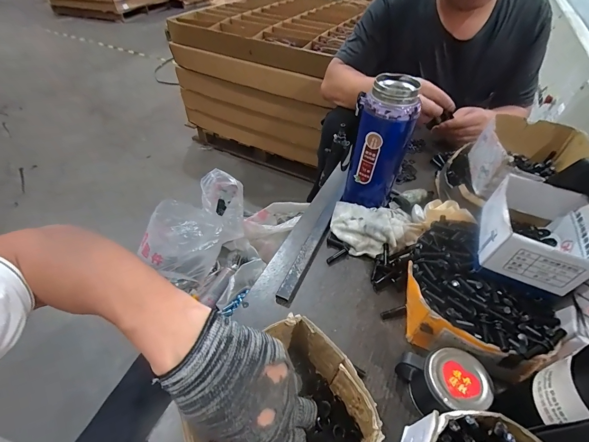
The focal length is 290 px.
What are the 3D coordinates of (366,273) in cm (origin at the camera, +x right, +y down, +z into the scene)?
(10.9, 7.9, 43.9)

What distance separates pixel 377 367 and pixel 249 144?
147.9 centimetres

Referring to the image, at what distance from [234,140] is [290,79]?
1.672 feet

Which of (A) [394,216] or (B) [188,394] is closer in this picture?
(B) [188,394]

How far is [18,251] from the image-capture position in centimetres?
26.8

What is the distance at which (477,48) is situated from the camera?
0.783 meters

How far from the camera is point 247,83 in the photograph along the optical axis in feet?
4.699

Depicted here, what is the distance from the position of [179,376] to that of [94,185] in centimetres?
173.6

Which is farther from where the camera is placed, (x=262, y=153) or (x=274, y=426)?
(x=262, y=153)

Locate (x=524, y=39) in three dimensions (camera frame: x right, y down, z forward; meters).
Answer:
(0.594, -0.469, 0.752)

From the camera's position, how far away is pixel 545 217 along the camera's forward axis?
375 millimetres

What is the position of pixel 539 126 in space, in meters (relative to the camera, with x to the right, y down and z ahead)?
(0.424, -0.163, 0.505)

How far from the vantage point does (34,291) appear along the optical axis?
0.270 m

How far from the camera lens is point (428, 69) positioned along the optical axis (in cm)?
84.1

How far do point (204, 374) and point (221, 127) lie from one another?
160.2 centimetres

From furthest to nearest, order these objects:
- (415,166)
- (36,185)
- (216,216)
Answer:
(36,185)
(216,216)
(415,166)

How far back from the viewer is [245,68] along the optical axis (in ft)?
4.582

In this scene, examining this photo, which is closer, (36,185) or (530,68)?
(530,68)

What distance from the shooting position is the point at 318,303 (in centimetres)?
40.1

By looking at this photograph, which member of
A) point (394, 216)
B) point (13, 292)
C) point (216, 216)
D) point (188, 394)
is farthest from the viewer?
point (216, 216)

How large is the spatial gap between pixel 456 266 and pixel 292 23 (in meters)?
1.531

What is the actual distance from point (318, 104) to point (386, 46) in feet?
1.798

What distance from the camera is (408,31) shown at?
81.0 cm
